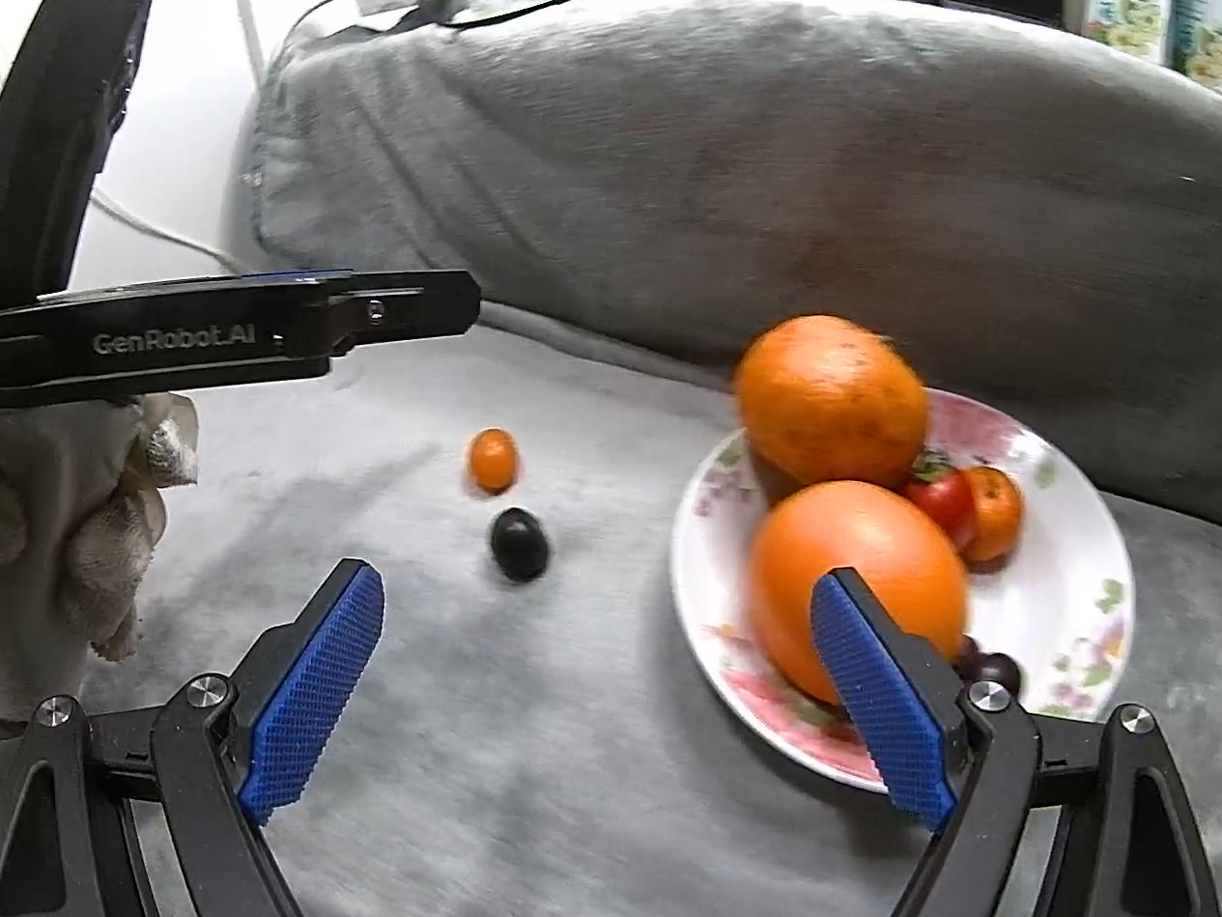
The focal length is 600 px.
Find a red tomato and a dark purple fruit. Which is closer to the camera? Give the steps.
Red tomato: at (945, 499), depth: about 17.5 cm
Dark purple fruit: at (521, 547), depth: about 22.5 cm
Comparison: 17.5 < 22.5
Closer to the camera: red tomato
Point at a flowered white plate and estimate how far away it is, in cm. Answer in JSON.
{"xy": [1058, 608], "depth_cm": 16.2}
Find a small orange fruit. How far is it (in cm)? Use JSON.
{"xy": [832, 403], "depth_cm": 17.2}
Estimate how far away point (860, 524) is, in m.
0.153
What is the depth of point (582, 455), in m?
0.282
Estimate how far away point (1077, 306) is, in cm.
18.0
